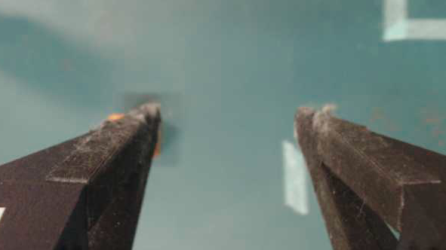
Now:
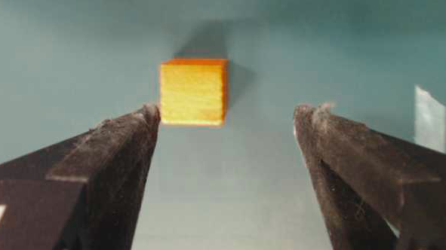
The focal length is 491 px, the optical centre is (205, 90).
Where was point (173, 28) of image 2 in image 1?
[120, 81]
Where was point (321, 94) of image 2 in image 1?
[216, 128]
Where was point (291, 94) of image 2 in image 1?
[197, 127]
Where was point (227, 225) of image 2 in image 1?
[150, 224]
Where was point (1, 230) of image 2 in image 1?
on the gripper
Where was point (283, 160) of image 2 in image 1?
[191, 174]
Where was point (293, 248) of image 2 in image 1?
[197, 243]
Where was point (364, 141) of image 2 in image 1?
on the gripper
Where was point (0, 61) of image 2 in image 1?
[2, 100]
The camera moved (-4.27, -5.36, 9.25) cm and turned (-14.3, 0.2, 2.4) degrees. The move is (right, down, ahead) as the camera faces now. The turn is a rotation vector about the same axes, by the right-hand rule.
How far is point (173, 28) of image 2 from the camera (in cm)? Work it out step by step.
Match in image 1: (120, 81)
Lens distortion: small
Corrected for the turn = (120, 81) rotated by (14.3, -0.2, -2.4) degrees = (112, -41)
Parallax in y = -41 - 28 = -69 px
Pixels from centre = -41 - 90 = -131 px
Depth = (focal length × move down - pixels from centre × move ahead) / parallax = (491 × (-5.36) - (-131) × 9.25) / (-69) = (-2631.76 - (-1211.75)) / (-69) = -1420.01 / (-69) = 20.6 cm
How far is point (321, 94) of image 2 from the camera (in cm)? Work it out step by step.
Match in image 1: (216, 128)
Lens distortion: small
Corrected for the turn = (216, 128) rotated by (14.3, -0.2, -2.4) degrees = (213, 4)
Parallax in x = 213 - 321 = -108 px
Pixels from centre = 213 - 205 = 8 px
Depth = (focal length × move right - pixels from centre × move ahead) / parallax = (491 × (-4.27) - 8 × 9.25) / (-108) = (-2096.57 - 74) / (-108) = -2170.57 / (-108) = 20.1 cm
